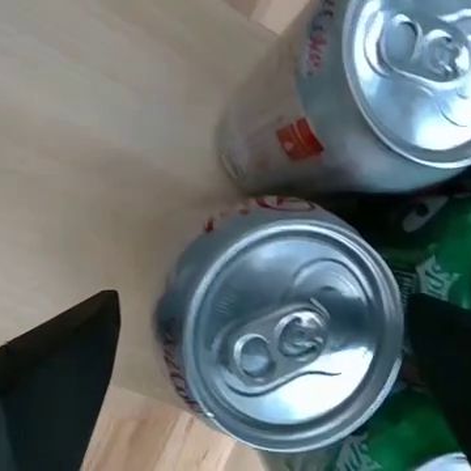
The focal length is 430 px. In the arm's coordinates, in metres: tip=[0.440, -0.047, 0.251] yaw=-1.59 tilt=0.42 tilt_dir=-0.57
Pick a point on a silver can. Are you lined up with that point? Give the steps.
Silver can: pixel (280, 314)
Where the gripper would land: (275, 307)
Offset right in the image ≈ -0.002 m
Offset up in the image ≈ 0.001 m
Image right, in the arm's axes = (cos(yaw), sin(yaw)) = (cos(-1.59), sin(-1.59)) = (-0.019, -1.000)
Image up, in the arm's axes = (-sin(yaw), cos(yaw)) = (1.000, -0.019)
Move = offset right · image right + offset up · image up = -0.002 · (-0.019, -1.000) + 0.001 · (1.000, -0.019) = (0.001, 0.002) m
Goal = tip + move = (0.440, -0.047) + (0.001, 0.002) = (0.441, -0.045) m
Length of the move = √(0.001² + 0.002²) = 0.002 m
Lined up (within 0.02 m)? 0.002 < 0.02, so yes
